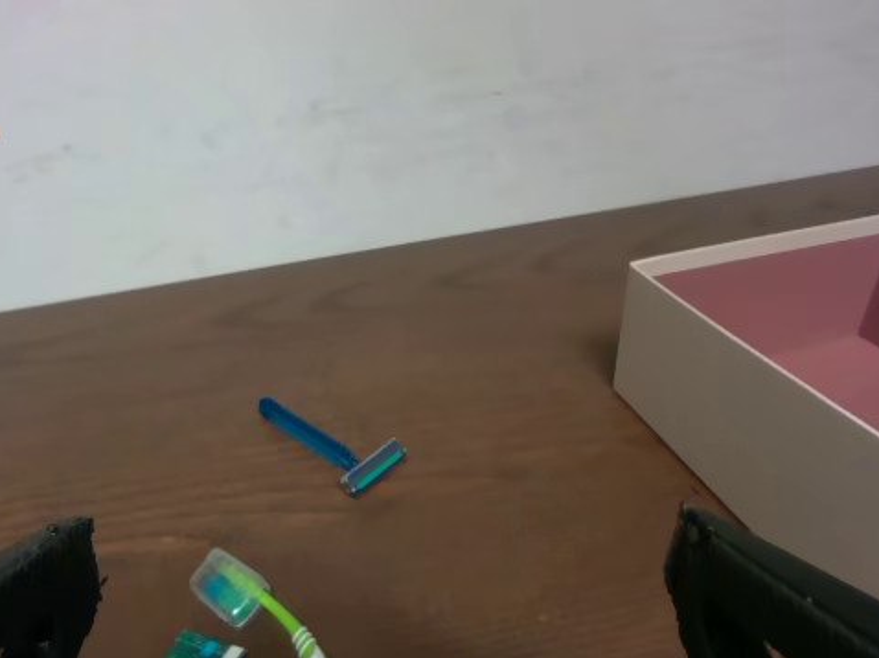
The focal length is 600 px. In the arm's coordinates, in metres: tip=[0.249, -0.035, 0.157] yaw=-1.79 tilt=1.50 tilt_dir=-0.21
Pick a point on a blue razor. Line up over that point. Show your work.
Blue razor: pixel (363, 471)
Where the gripper would land: below the image
Gap right in the image ≈ -0.016 m
Gap up in the image ≈ 0.185 m
Image right, in the arm's axes = (cos(yaw), sin(yaw)) = (cos(-1.79), sin(-1.79)) = (-0.217, -0.976)
Image up, in the arm's axes = (-sin(yaw), cos(yaw)) = (0.976, -0.217)
Move = gap right × image right + gap up × image up = -0.016 × (-0.217, -0.976) + 0.185 × (0.976, -0.217) = (0.184, -0.025) m
Goal = tip + move = (0.249, -0.035) + (0.184, -0.025) = (0.433, -0.060) m
Distance to move = √(0.184² + (-0.025)²) = 0.186 m
Lined up before moving (within 0.02 m)? 0.186 ≥ 0.02, so no
